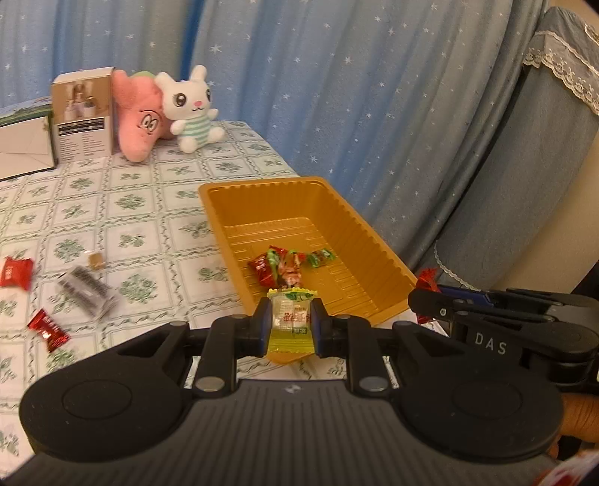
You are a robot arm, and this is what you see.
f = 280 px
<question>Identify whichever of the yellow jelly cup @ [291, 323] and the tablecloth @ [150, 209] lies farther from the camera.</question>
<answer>the tablecloth</answer>
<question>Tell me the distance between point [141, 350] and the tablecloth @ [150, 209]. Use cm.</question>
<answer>37.6 cm</answer>
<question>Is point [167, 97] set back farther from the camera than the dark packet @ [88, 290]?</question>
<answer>yes</answer>
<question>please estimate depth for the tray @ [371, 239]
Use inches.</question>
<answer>14.9 in</answer>
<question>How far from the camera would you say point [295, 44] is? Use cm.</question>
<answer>69.3 cm</answer>
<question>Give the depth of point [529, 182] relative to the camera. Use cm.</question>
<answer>73.0 cm</answer>
